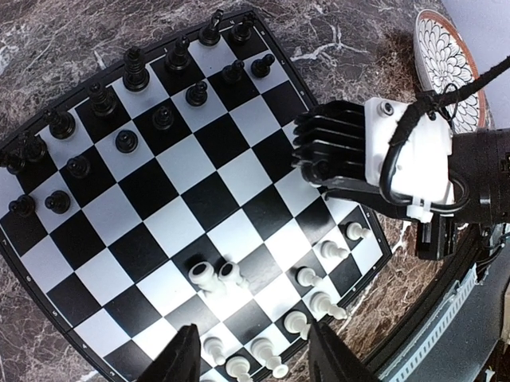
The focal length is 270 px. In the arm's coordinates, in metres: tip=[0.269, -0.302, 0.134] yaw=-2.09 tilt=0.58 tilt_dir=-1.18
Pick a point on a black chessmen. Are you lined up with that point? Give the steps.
Black chessmen: pixel (131, 72)
Going straight down, the gripper lands at: (204, 278)
Gap right in the image ≈ -0.048 m
Gap up in the image ≈ 0.132 m
Image right, in the arm's axes = (cos(yaw), sin(yaw)) = (cos(-2.09), sin(-2.09)) = (-0.496, -0.868)
Image up, in the arm's axes = (-sin(yaw), cos(yaw)) = (0.868, -0.496)
Move = gap right × image right + gap up × image up = -0.048 × (-0.496, -0.868) + 0.132 × (0.868, -0.496) = (0.138, -0.024) m
Goal = tip + move = (0.269, -0.302) + (0.138, -0.024) = (0.407, -0.326) m
Length of the move = √(0.138² + (-0.024)²) = 0.140 m
Lined up (within 0.02 m)? 0.140 ≥ 0.02, so no
